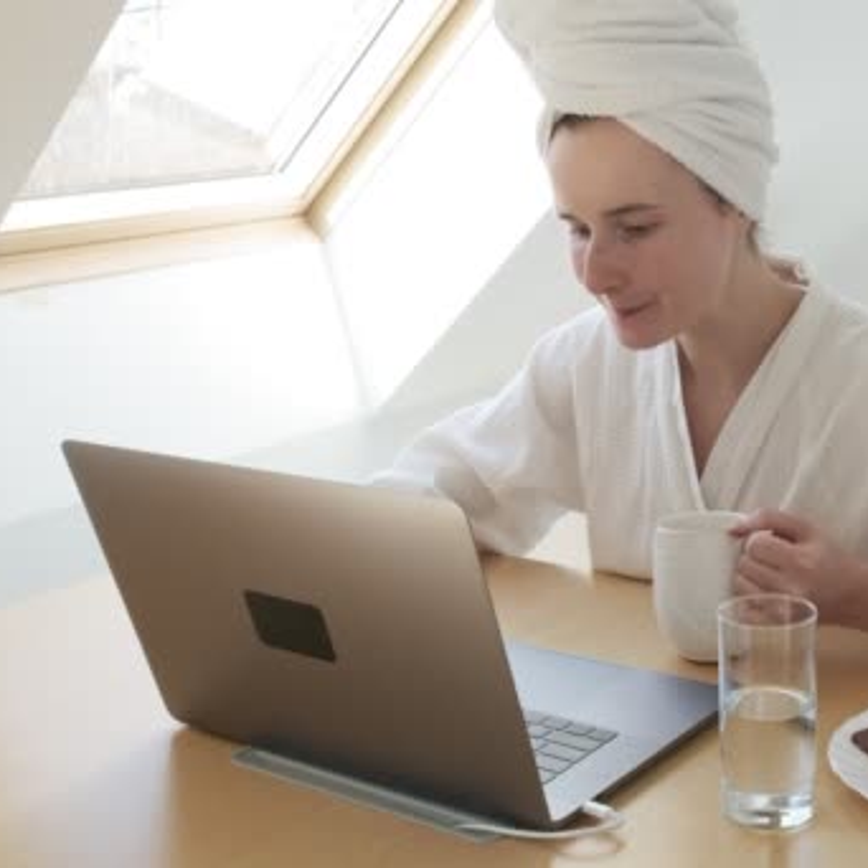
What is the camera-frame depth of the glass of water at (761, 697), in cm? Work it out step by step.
Edge pixels: (767, 593), (767, 829)
Physical size across the line of sight ≈ 15.6 cm
Size in the image = 829 − 593 = 236 px
Focal length ≈ 1690 px
Distance = focal length × physical size / size in the image = 1690 × 15.6 / 236 = 111.7 cm
